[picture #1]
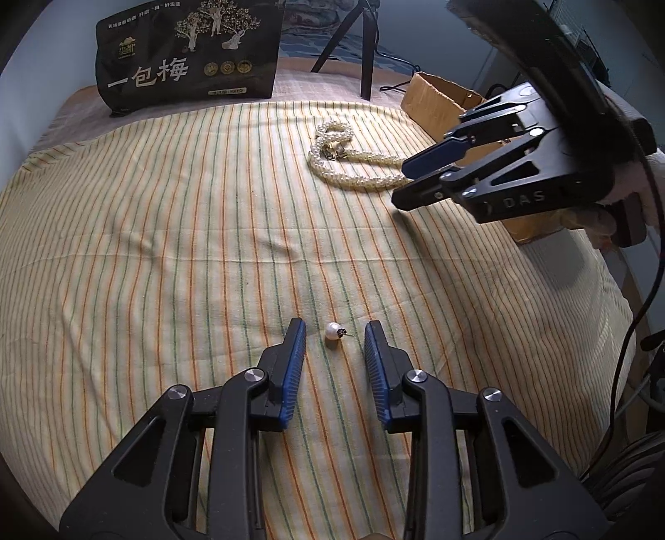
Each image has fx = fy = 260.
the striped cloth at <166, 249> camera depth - 12.8 centimeters.
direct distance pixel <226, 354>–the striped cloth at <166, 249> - 7.2 centimeters.
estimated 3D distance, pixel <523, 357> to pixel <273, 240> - 19.4 centimeters.
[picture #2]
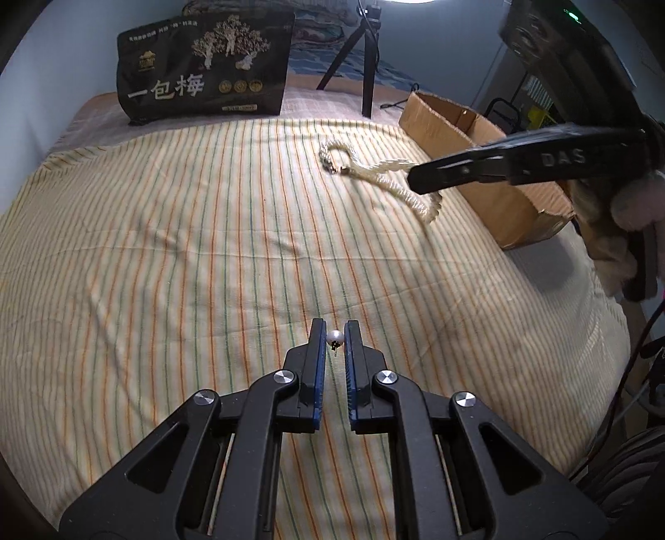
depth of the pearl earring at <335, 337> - 12.6 centimeters.
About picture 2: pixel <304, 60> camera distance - 65.0 centimeters.
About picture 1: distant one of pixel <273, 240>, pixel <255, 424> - Pixel <273, 240>.
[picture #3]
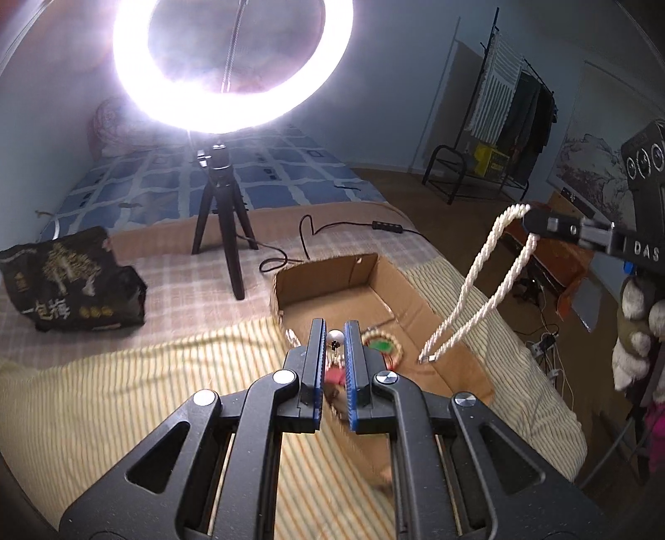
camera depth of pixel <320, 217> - 54.4 centimeters.
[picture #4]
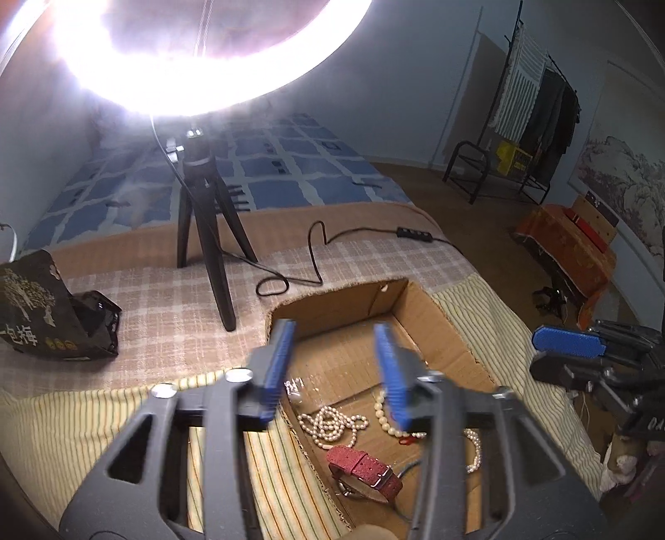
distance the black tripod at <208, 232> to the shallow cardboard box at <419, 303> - 23.3 centimeters.
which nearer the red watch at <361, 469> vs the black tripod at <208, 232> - The red watch.
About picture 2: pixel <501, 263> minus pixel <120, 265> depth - 8.7 centimeters.
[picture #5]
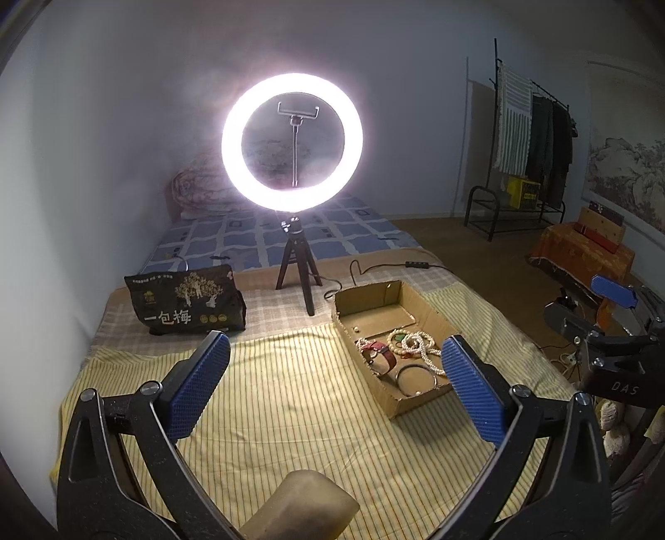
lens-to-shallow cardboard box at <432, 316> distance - 46.1 centimeters.
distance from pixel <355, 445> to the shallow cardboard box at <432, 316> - 28.1 centimeters.
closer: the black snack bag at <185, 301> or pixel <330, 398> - Pixel <330, 398>.
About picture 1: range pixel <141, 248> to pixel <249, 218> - 7.3 centimeters.
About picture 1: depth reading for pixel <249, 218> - 15.3 centimeters.
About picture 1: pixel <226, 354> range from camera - 10.9 centimeters.
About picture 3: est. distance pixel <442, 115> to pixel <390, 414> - 241.4 centimeters.
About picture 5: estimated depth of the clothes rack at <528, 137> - 157.2 centimeters.
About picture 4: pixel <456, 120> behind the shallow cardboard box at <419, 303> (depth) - 143.7 centimeters.
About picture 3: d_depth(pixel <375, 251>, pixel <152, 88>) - 33.2 centimeters.
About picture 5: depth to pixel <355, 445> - 28.8 centimeters.
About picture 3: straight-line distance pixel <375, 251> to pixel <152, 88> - 44.5 centimeters.
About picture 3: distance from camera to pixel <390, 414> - 6.7 centimeters.
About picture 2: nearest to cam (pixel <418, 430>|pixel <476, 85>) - Pixel <418, 430>.
